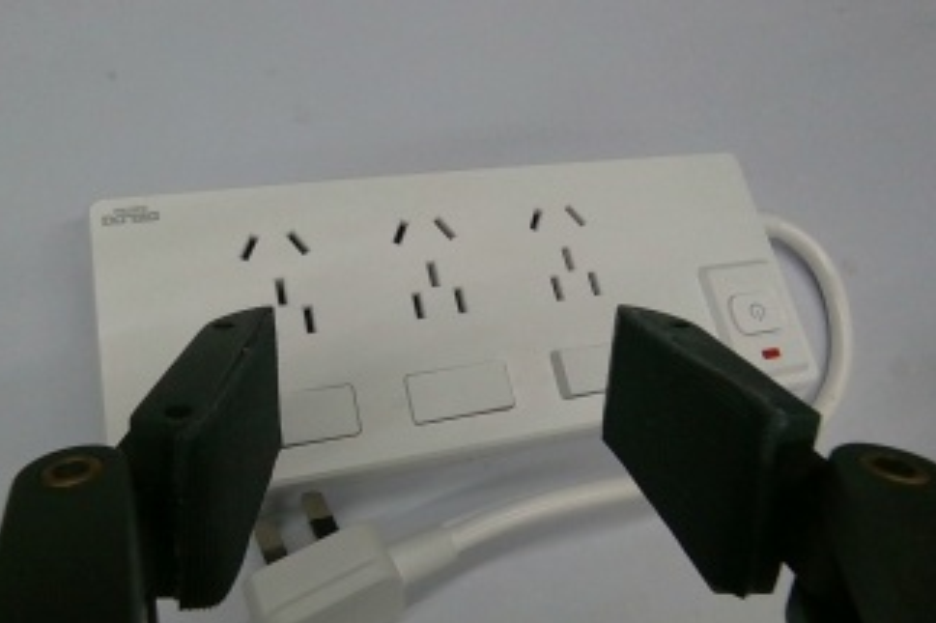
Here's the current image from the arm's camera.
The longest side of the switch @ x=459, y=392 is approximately 29 mm.
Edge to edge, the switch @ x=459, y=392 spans 13 mm.
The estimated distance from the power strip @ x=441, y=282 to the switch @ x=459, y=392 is 32 mm.
